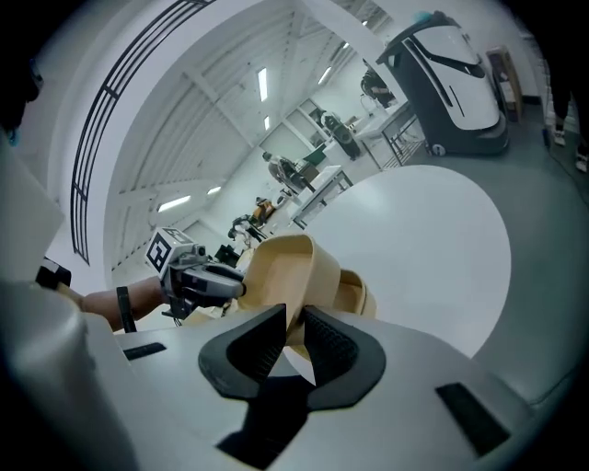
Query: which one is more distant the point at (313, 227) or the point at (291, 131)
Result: The point at (291, 131), by depth.
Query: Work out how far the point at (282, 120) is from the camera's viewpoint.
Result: Somewhere near 4.57m.
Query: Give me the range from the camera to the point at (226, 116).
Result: That's 2.10m.
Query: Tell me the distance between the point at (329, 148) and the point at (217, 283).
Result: Close to 4.02m.
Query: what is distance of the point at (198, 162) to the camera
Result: Looks like 2.76m.
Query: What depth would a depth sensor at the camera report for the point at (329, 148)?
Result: Maybe 3.23m.
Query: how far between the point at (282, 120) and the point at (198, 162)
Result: approx 3.84m
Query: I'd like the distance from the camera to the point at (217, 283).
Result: About 0.19m from the camera.
